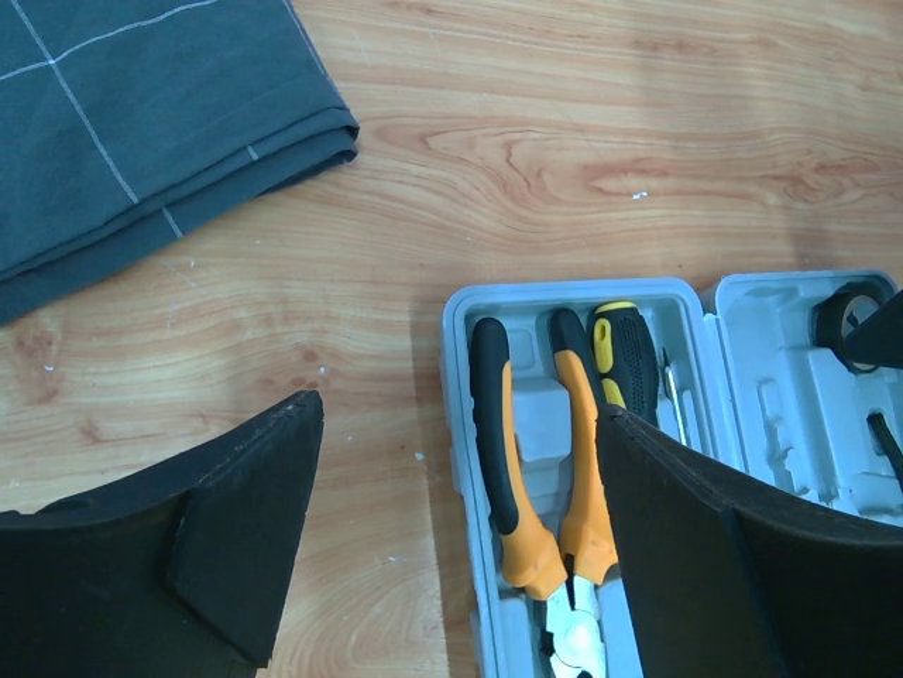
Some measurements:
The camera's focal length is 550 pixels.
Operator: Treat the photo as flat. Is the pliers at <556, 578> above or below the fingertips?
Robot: Below
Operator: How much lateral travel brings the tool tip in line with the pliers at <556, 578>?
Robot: Right by 36 mm
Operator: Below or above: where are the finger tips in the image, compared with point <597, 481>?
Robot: Above
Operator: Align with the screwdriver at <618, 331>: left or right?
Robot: Right
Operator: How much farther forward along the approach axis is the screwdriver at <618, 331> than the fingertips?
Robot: 69 mm
